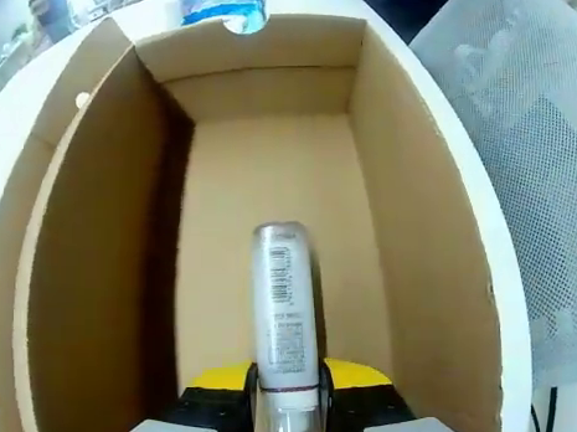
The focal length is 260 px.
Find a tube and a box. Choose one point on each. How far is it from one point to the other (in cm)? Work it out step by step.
Tube: at (286, 335), depth ≈ 10.7 cm
Box: at (214, 133), depth ≈ 18.6 cm
Gap in the image plane ≈ 13.9 cm
Depth gap = 18.6 - 10.7 = 7.9 cm
Total distance = sqrt(gap in the image plane^2 + depth gap^2) = sqrt(13.9^2 + 7.9^2) = 16.0 cm
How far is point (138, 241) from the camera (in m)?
0.135
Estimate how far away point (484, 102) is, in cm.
20.8
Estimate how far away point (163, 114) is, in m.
0.160
